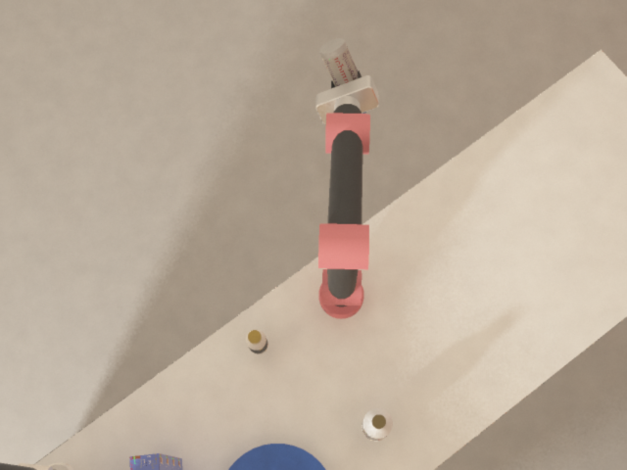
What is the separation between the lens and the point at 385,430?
1938 mm

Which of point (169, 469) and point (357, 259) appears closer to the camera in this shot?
point (357, 259)

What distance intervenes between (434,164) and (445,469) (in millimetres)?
969

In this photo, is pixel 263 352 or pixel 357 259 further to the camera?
pixel 263 352

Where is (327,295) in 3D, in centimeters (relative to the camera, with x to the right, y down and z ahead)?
(3.1, 13.3, 200.4)

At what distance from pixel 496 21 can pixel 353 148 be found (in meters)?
1.560

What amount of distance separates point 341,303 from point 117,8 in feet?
5.389

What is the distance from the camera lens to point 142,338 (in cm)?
282.4

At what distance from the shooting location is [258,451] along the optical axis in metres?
2.031

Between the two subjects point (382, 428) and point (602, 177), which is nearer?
point (382, 428)

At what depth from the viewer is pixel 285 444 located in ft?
6.666

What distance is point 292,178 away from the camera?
116.45 inches

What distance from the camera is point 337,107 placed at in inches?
73.67

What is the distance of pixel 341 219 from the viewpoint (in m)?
1.610

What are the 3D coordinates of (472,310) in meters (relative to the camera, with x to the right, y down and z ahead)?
(0.374, 0.178, 2.127)

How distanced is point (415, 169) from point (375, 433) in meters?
1.220

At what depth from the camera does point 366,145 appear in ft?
5.899
